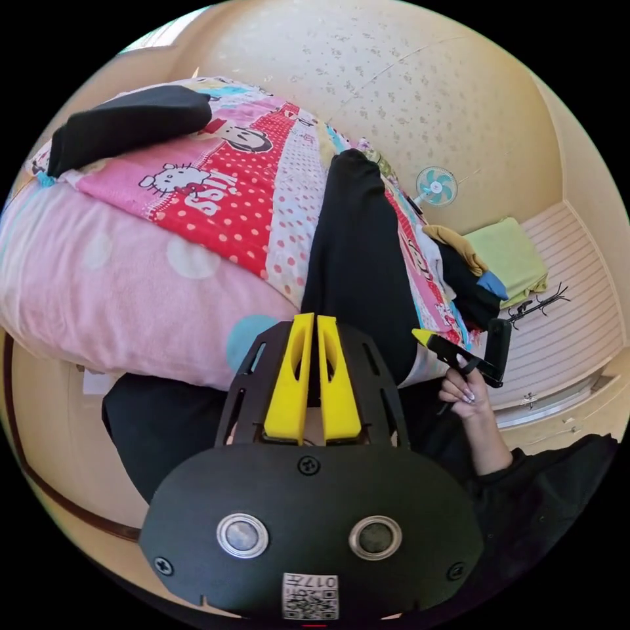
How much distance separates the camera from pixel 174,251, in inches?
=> The camera is 5.0 in from pixel 174,251.
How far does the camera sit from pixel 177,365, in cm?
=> The camera is 13.3 cm from pixel 177,365.
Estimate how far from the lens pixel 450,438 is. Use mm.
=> About 423 mm.
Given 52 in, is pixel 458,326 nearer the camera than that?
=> yes
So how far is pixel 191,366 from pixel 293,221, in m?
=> 0.224 m or so.
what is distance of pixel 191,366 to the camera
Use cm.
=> Somewhere near 14.1 cm.
